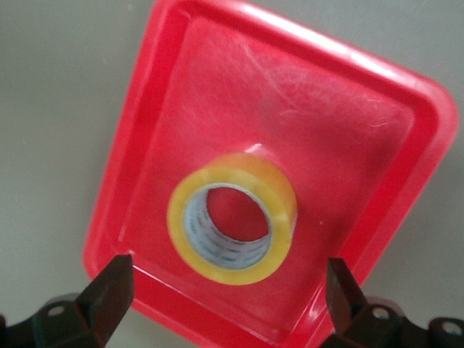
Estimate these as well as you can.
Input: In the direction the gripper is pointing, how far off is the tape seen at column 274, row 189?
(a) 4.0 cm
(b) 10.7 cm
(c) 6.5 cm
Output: b
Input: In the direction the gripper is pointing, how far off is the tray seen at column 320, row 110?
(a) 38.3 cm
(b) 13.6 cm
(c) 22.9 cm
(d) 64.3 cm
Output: b
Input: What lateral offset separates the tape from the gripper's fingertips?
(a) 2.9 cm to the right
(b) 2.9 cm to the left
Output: a
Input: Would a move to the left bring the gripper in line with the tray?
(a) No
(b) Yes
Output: a
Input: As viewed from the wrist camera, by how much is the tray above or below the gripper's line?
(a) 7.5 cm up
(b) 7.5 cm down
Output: a
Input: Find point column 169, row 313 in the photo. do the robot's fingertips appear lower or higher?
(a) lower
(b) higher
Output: b
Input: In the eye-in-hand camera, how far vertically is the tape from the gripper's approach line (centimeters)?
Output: 1.1 cm up.
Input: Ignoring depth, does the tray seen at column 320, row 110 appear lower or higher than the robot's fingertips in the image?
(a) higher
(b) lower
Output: a
